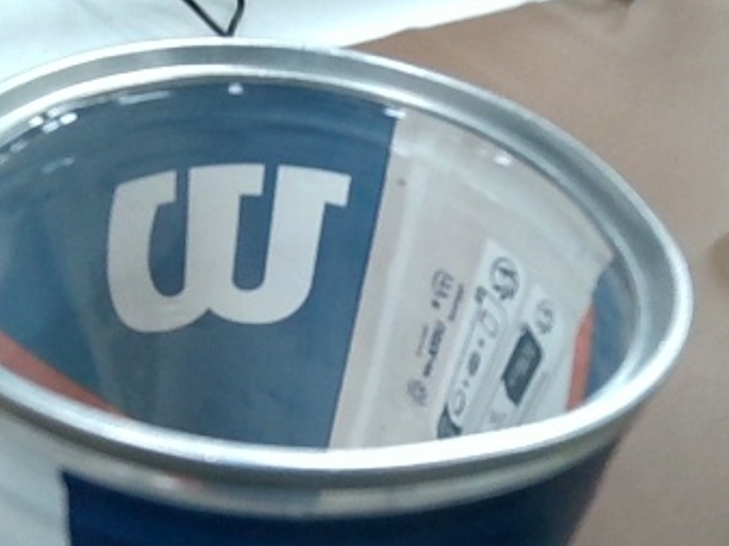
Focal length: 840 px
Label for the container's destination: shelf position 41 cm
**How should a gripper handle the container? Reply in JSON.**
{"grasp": "around the outside wall", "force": "gentle", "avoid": "the metal rim, which may be sharp"}

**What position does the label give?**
The label gives a shelf position of 41 cm.

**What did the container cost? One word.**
Unknown

**Give the range difference of the point at (451, 96) relative to the open blue-and-white tennis ball can at (281, 454). [mm] Roughly is fine.**
57mm.

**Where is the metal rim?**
The metal rim is around the top of the clear-walled container.

